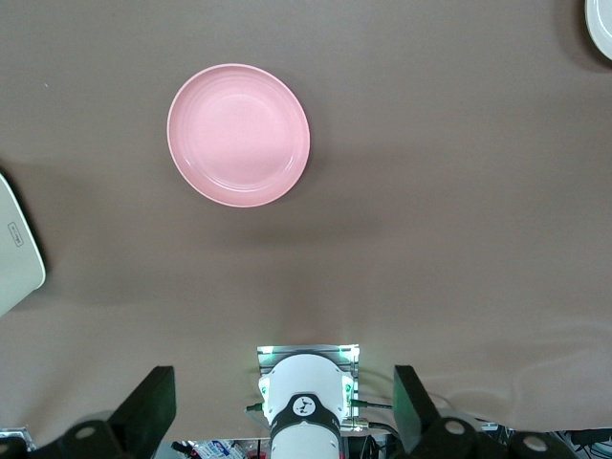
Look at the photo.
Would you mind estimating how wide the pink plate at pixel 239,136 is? Looks like 20 cm.
